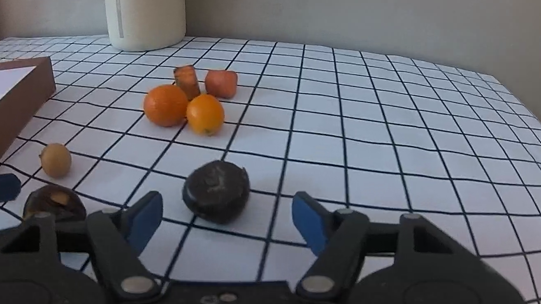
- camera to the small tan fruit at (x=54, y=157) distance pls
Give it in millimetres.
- 204 mm
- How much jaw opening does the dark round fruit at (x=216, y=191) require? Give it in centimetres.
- 3.9 cm
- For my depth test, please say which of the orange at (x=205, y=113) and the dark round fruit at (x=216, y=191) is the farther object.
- the orange
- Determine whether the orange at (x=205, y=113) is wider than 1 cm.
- yes
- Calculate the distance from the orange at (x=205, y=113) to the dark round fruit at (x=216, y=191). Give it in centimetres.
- 9.1 cm
